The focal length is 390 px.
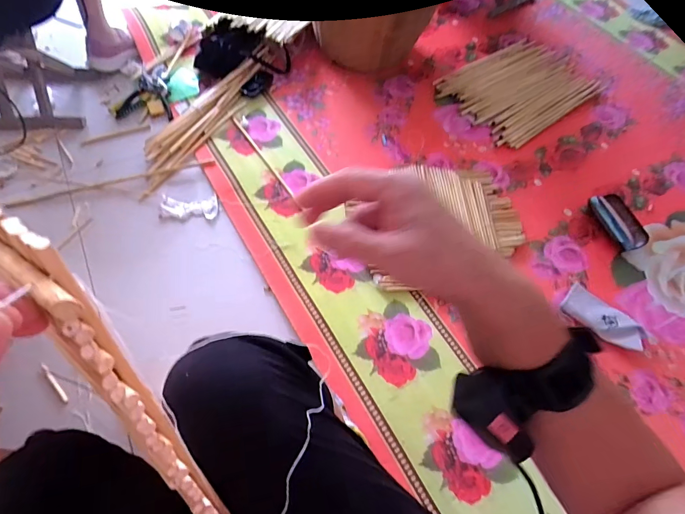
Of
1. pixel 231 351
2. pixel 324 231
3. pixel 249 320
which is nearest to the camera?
pixel 324 231

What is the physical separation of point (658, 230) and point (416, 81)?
0.739m

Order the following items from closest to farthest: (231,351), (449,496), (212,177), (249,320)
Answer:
(231,351), (449,496), (249,320), (212,177)

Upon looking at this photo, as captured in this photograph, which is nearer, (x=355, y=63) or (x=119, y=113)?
(x=119, y=113)

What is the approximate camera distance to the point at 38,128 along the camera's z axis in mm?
991

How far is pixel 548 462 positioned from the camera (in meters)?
0.293

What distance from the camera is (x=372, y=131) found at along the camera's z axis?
1.059 metres

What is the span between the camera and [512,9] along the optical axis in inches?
54.38

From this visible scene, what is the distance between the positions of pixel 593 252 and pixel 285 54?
97.7 cm

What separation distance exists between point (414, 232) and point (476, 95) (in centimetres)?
105.8

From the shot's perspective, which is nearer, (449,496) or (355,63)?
(449,496)

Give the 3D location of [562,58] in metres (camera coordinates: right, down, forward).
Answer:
(0.699, -0.632, 1.234)

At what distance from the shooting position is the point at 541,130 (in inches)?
42.00

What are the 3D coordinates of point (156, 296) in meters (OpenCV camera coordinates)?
(-0.390, 0.082, 0.814)

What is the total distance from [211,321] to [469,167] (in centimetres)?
72.9

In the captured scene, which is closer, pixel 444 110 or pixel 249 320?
pixel 249 320

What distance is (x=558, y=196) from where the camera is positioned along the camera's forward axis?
3.100 feet

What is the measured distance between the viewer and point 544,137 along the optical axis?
3.445 ft

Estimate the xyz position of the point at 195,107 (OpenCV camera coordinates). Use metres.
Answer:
(-0.397, -0.403, 1.048)

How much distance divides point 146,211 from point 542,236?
93.4cm

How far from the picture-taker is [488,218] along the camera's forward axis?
2.936ft

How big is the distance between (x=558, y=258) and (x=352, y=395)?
0.555 m

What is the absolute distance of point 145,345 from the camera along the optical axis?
759mm
